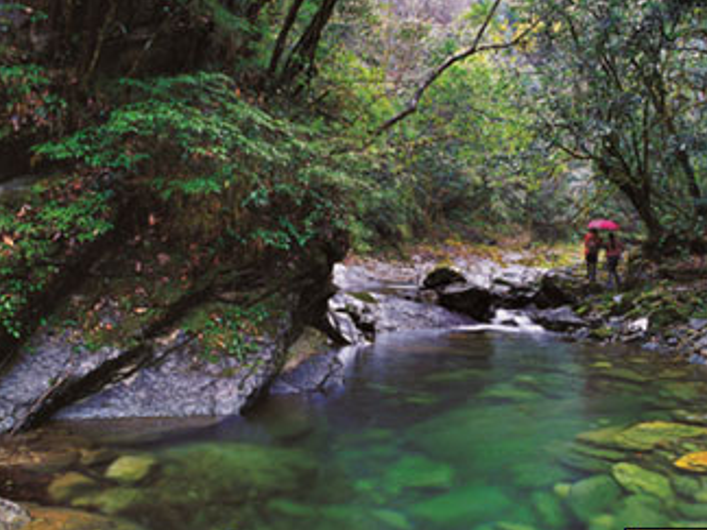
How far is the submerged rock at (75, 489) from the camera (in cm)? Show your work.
Endpoints: (49, 500), (92, 478)
Real span ~ 30.4 cm
Span in the image = sqrt((92 - 49)**2 + (500 - 478)**2) = 48 px
Focal length ~ 550 px
Depth = focal length * real span / span in the image = 550 * 30.4 / 48 = 348.3 cm
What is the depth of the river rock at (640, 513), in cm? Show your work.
Endpoints: (617, 514), (667, 511)
Real span ~ 30.1 cm
Span in the image = sqrt((667 - 617)**2 + (514 - 511)**2) = 50 px
Depth = focal length * real span / span in the image = 550 * 30.1 / 50 = 331.1 cm
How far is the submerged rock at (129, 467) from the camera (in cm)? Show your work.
Endpoints: (104, 470), (154, 467)
Real span ~ 34.8 cm
Span in the image = sqrt((154 - 104)**2 + (470 - 467)**2) = 50 px
Depth = focal length * real span / span in the image = 550 * 34.8 / 50 = 382.8 cm
